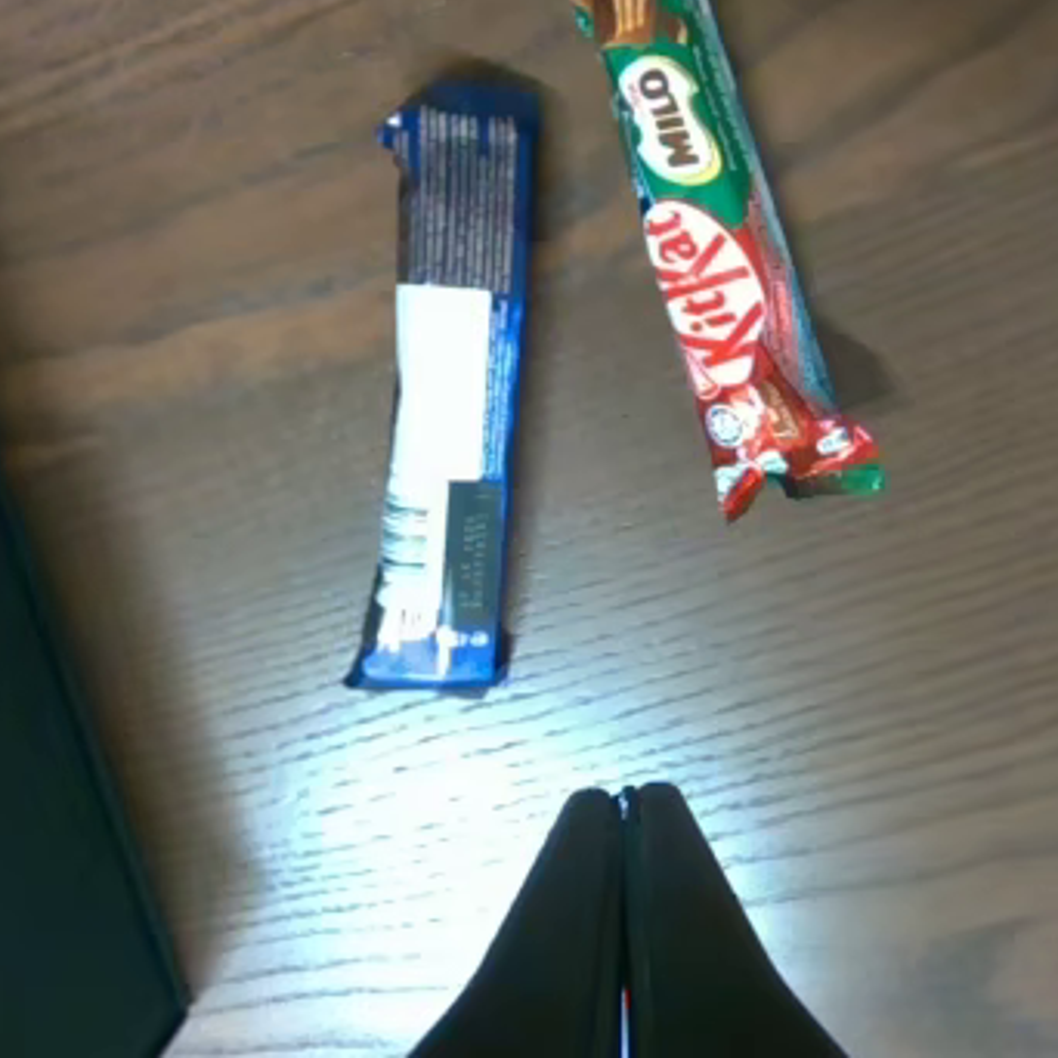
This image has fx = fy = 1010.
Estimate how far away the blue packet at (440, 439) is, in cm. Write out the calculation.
True span ≈ 13.7 cm
Endpoints: (426, 686), (461, 84)
Apparent span = √((461 - 426)² + (686 - 84)²) = 603 px
Distance from the camera = focal length × true span / apparent span = 1010 × 13.7 / 603 = 22.9 cm
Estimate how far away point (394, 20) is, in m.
0.230
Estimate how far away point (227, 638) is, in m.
0.261
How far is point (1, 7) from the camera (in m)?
0.239
